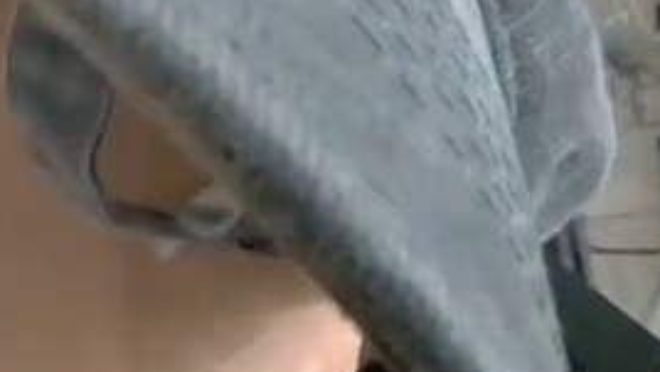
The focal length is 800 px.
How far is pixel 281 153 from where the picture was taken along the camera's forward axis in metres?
0.063

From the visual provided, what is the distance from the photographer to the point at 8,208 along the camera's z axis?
185 millimetres

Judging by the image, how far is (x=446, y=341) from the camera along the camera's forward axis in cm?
6.4

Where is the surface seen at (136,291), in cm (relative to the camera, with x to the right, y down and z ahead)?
(-4.6, 2.6, 20.1)

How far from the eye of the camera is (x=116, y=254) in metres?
0.198

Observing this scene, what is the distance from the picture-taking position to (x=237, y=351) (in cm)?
21.7

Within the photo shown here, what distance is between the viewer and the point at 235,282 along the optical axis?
219mm

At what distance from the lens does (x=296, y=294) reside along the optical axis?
23.1 cm

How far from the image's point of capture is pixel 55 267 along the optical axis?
0.189 meters

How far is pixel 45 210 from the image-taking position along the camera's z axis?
0.189 meters
